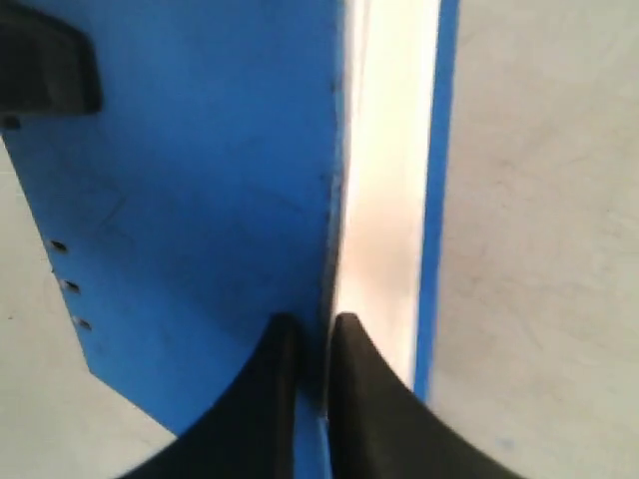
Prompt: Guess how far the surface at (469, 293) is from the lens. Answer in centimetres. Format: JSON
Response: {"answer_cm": 19}

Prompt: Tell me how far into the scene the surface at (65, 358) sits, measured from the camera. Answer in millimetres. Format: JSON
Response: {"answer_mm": 333}

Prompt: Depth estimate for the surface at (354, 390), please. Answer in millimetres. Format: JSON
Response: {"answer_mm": 83}

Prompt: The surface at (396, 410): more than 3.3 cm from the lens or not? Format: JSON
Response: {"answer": true}

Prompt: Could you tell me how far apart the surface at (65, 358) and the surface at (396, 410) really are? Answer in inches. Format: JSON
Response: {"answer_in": 13}

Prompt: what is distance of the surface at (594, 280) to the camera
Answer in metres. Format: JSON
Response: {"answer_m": 0.17}

